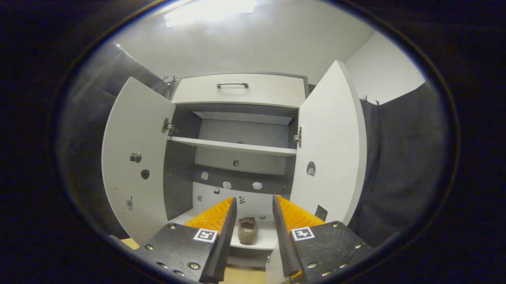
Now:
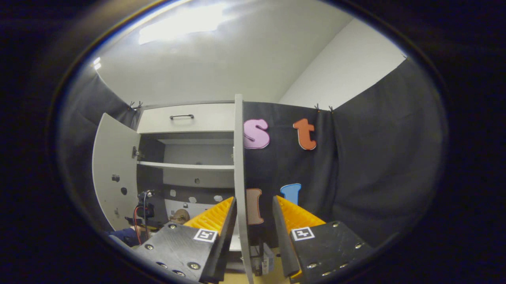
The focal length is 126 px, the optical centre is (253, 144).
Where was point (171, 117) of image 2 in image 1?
[219, 85]
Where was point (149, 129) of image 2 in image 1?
[188, 99]
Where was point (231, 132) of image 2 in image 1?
[293, 108]
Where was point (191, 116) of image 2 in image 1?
[245, 85]
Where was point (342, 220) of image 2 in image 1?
[367, 223]
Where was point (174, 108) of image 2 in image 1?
[222, 76]
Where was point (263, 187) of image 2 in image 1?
hidden
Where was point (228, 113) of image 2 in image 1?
[289, 87]
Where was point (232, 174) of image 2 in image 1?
[278, 160]
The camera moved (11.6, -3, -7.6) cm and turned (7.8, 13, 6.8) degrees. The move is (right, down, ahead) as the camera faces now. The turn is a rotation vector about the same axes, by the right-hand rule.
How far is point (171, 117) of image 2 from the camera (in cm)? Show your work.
Same point in image 1: (219, 85)
Lens distortion: too large to triangulate
Depth ≈ 45.2 cm
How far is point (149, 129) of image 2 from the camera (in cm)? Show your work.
Same point in image 1: (188, 99)
Lens distortion: too large to triangulate
Depth ≈ 42.3 cm
